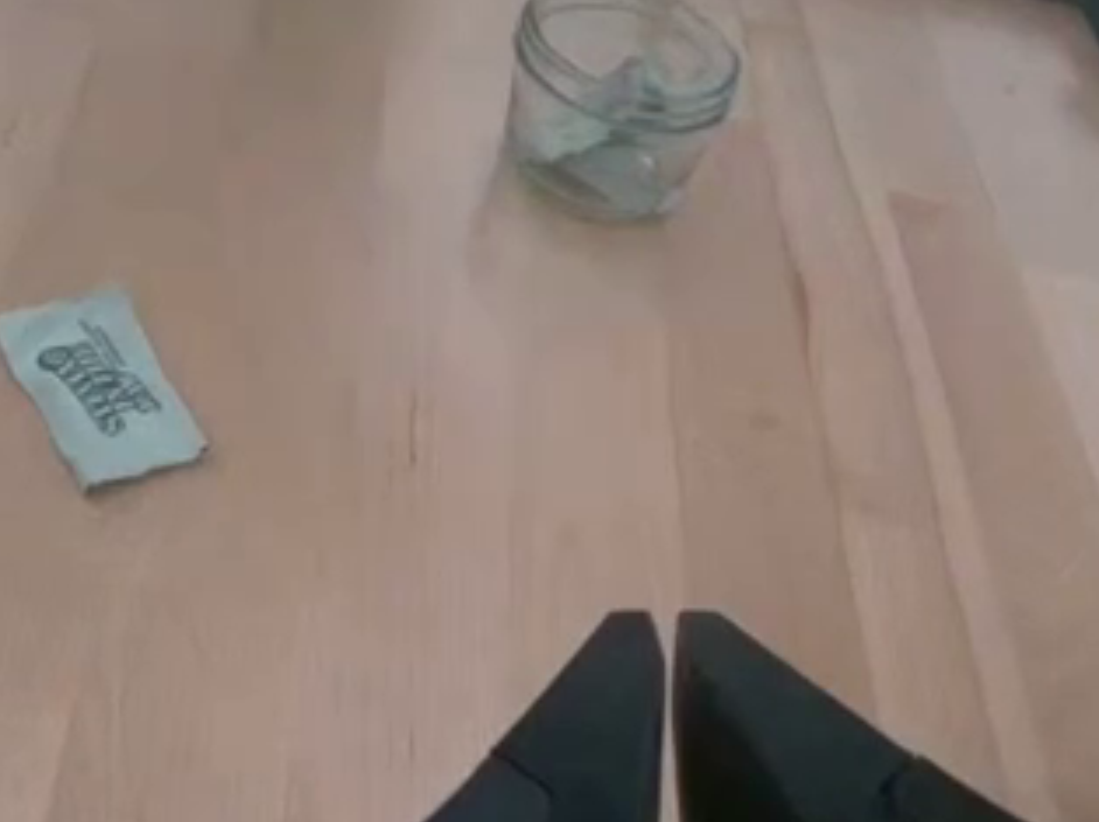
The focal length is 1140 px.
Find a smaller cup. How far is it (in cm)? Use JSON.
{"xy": [628, 68], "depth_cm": 35.6}
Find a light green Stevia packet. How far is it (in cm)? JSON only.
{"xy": [75, 344], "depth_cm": 29.3}
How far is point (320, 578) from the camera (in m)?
0.271
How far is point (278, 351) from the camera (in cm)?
31.0
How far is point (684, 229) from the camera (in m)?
0.386
